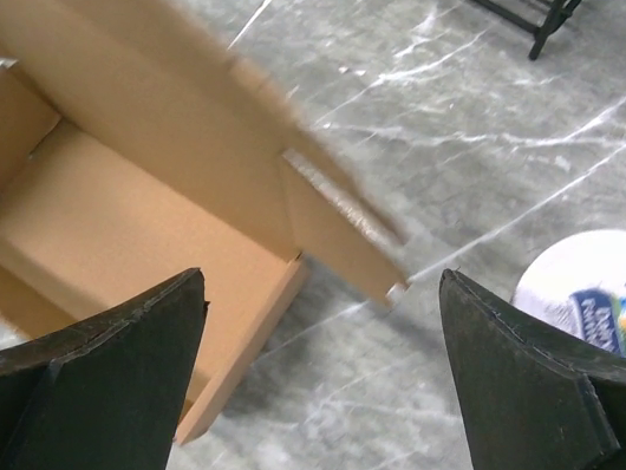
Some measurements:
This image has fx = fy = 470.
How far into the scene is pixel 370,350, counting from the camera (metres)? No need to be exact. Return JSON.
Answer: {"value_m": 0.24}
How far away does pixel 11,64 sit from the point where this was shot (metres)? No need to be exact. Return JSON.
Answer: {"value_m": 0.24}
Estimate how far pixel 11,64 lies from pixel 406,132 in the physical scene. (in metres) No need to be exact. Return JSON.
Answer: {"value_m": 0.21}
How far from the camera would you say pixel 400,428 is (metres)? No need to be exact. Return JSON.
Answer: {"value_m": 0.23}
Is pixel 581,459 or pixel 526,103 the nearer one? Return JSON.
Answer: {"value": "pixel 581,459"}
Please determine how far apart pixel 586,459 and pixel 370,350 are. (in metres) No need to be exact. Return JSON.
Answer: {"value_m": 0.18}
